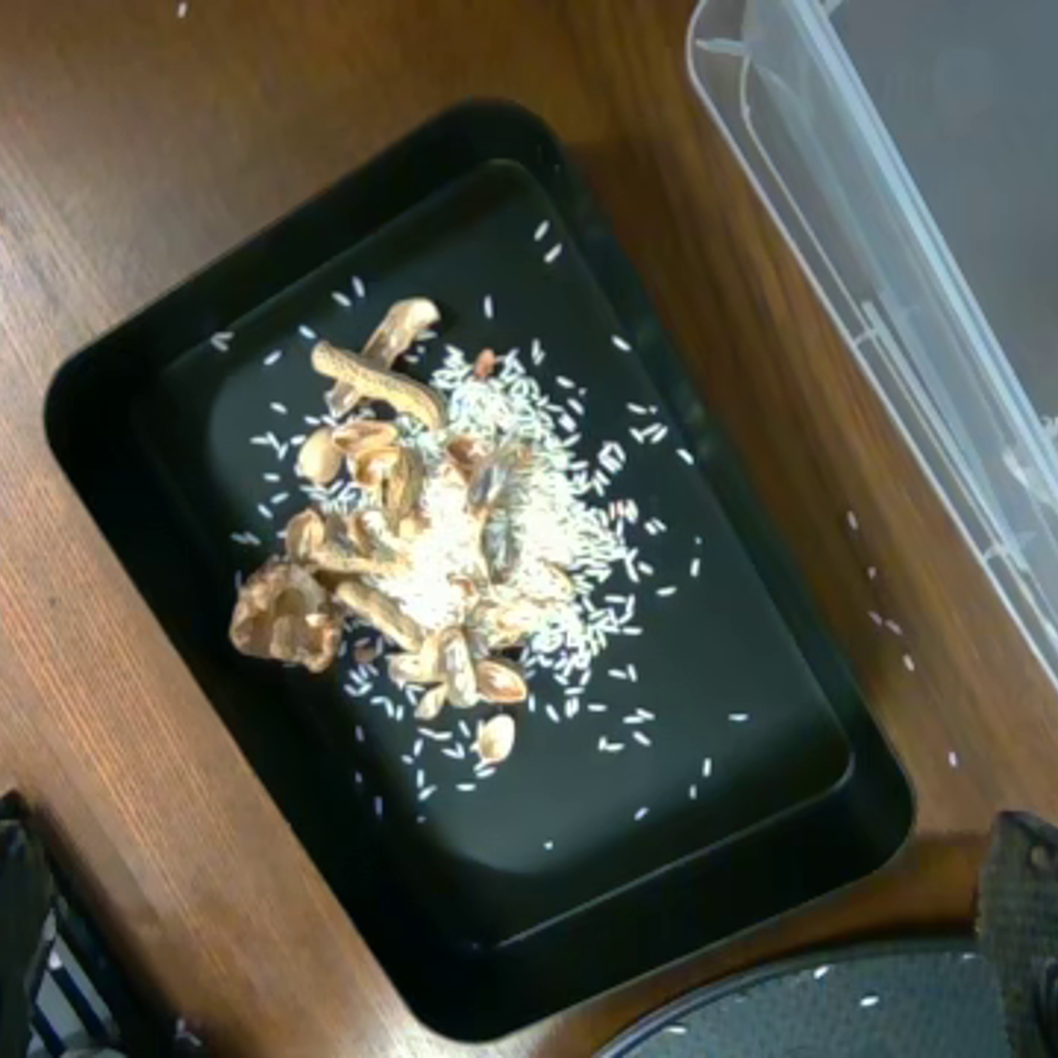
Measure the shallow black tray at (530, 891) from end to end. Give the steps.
Physical size: about 28.2 cm
Endpoints: (267, 234), (695, 947)
Apparent size = sqrt((695 - 267)^2 + (947 - 234)^2) = 832 px
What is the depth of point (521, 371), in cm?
32.5
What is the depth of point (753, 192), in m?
0.309
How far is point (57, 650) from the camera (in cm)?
36.5
